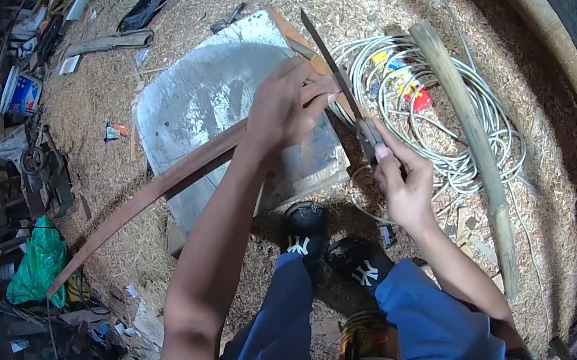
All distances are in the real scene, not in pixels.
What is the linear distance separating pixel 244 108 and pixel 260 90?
0.06m

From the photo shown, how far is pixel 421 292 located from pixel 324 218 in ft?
0.92

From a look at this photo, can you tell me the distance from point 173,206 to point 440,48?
575mm

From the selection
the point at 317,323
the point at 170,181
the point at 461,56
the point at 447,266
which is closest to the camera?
the point at 447,266

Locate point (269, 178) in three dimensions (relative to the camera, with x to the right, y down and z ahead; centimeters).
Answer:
(-2.9, -0.2, 36.6)

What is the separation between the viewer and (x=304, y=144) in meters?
0.35

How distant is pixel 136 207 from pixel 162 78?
0.24 meters

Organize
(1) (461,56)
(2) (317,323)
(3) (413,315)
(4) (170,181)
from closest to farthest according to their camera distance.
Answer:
(3) (413,315) < (4) (170,181) < (1) (461,56) < (2) (317,323)

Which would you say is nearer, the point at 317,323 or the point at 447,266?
the point at 447,266

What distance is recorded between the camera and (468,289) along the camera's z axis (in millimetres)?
241

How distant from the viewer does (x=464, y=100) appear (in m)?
0.35

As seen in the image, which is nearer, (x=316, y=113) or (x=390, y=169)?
(x=390, y=169)

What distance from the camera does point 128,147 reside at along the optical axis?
681 mm

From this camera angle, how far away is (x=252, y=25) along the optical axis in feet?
1.13

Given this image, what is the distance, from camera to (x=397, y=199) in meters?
0.26

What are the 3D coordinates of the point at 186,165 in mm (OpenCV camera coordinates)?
(-165, -25, 366)

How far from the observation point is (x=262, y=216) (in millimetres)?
607

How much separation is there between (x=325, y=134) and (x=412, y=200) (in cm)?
15.8

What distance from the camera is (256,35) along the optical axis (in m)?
0.34

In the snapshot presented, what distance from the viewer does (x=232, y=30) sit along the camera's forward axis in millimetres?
350

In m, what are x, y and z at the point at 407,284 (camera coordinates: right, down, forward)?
(0.223, 0.200, 0.391)

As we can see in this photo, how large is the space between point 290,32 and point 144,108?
0.37m

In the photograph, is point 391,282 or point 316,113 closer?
point 316,113
